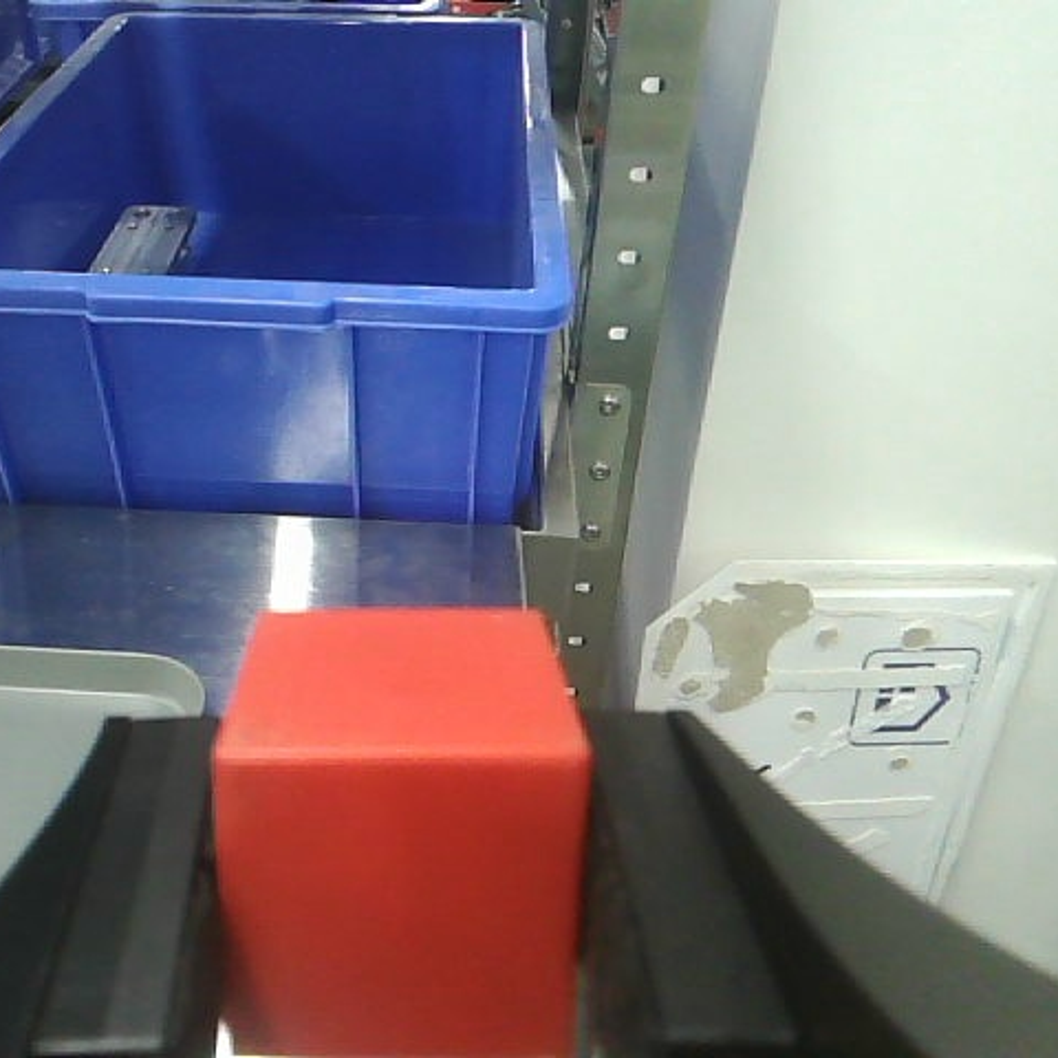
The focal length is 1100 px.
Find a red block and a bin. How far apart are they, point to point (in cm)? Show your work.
Red block: pixel (404, 761), depth: about 9.1 cm
Bin: pixel (336, 353), depth: about 55.1 cm
Offset across the image: about 9.8 cm
Depth offset = 55.1 - 9.1 = 46.0 cm
Total distance = sqrt(offset across the image^2 + depth offset^2) = sqrt(9.8^2 + 46.0^2) = 47.0 cm
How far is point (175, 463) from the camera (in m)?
0.61
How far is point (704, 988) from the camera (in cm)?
7.4
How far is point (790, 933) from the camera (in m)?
0.07
